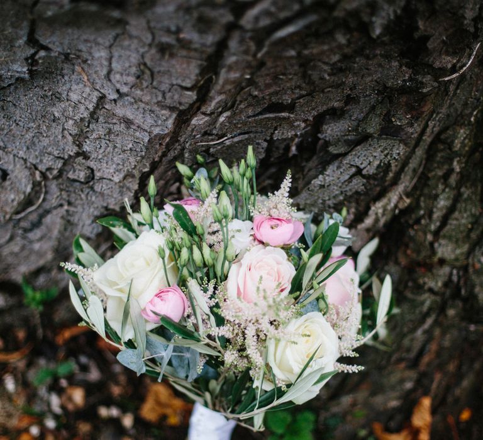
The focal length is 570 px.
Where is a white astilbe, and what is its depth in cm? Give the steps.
Pixel: (252, 328)
Endpoints: (226, 364), (276, 295)
Apparent size = √((276 - 226)² + (364 - 295)²) = 85 px
Real size ≈ 6.8 cm
Depth = focal length · real size / apparent size = 570 · 6.8 / 85 = 45.6 cm
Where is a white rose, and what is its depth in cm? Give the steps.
Pixel: (140, 275)
Endpoints: (109, 322), (158, 234)
Apparent size = √((158 - 109)² + (322 - 234)²) = 101 px
Real size ≈ 8.3 cm
Depth = focal length · real size / apparent size = 570 · 8.3 / 101 = 46.8 cm
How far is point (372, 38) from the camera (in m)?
0.460
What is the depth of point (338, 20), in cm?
44.0
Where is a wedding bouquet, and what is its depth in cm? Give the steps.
Pixel: (231, 295)
Endpoints: (62, 264), (384, 330)
Apparent size = √((384 - 62)² + (330 - 264)²) = 329 px
Real size ≈ 27.4 cm
Depth = focal length · real size / apparent size = 570 · 27.4 / 329 = 47.5 cm
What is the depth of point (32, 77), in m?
0.512
